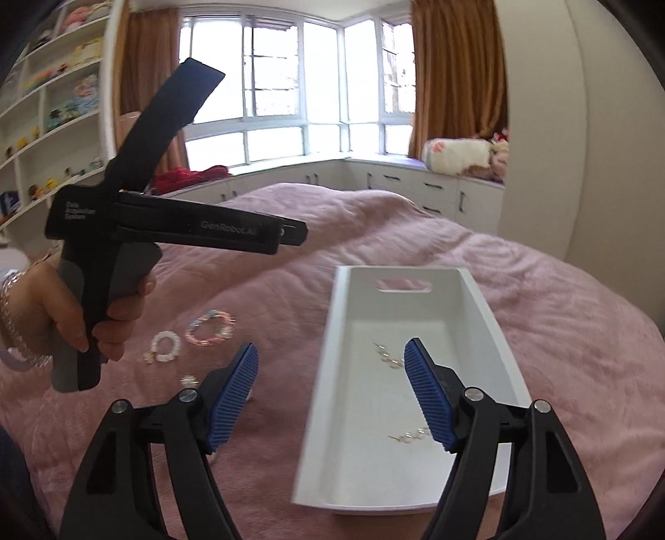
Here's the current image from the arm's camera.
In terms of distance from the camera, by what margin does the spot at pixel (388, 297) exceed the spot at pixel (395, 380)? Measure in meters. 0.072 meters.
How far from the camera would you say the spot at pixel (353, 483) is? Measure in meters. 0.187 meters.
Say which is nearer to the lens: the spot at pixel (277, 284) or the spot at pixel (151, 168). The spot at pixel (151, 168).
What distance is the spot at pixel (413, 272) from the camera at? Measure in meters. 0.339 meters.
